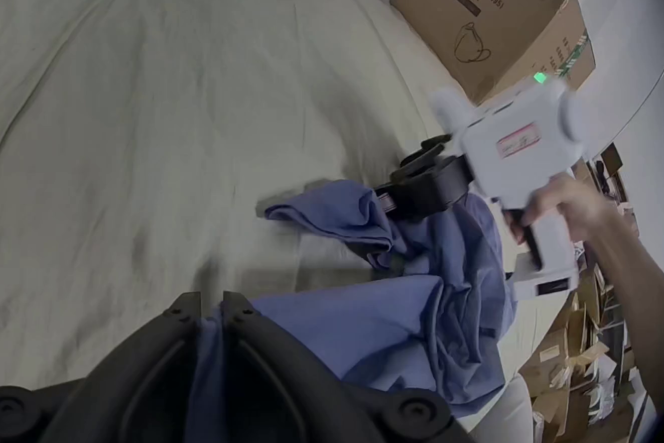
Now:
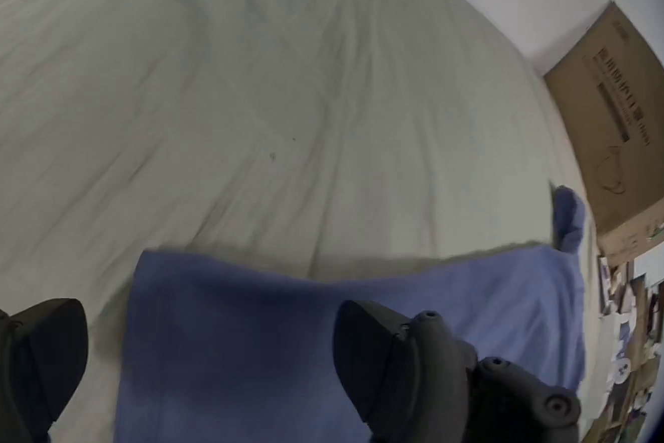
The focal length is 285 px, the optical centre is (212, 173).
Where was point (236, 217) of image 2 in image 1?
[10, 72]
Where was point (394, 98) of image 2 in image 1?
[128, 12]
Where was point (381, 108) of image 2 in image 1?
[114, 18]
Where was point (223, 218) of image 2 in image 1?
[5, 74]
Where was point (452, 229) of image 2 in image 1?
[165, 58]
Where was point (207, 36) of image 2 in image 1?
[15, 15]
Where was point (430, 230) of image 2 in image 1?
[139, 60]
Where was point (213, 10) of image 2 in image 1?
[22, 3]
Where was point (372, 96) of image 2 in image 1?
[109, 14]
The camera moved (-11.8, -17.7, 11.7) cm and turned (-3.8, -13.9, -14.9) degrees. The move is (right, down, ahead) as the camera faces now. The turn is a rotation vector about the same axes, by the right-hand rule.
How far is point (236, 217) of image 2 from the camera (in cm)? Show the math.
Same point in image 1: (10, 72)
Lens distortion: too large to triangulate
Depth by eye: about 13.7 cm
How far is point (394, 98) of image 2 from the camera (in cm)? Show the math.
Same point in image 1: (128, 12)
Lens distortion: too large to triangulate
Depth by eye: about 19.6 cm
